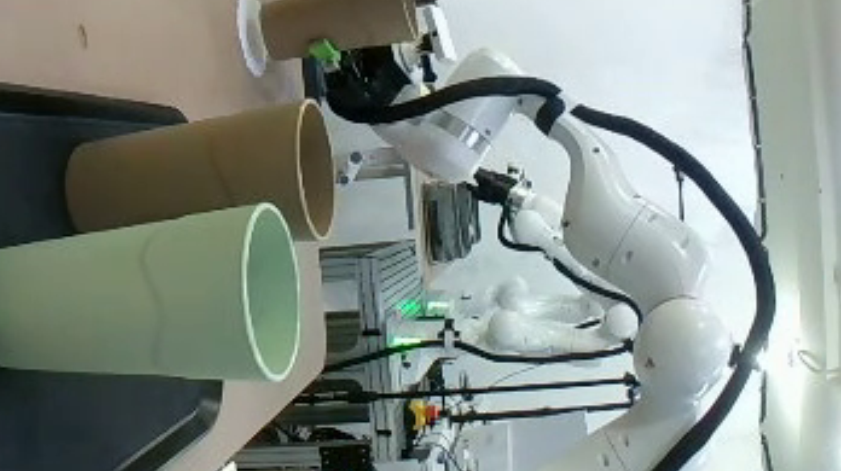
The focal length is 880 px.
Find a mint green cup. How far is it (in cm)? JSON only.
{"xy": [138, 305], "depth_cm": 39.2}
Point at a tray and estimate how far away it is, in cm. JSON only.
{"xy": [18, 455], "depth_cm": 45.4}
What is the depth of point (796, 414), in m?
3.900
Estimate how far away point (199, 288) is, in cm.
38.5
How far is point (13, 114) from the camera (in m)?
0.467
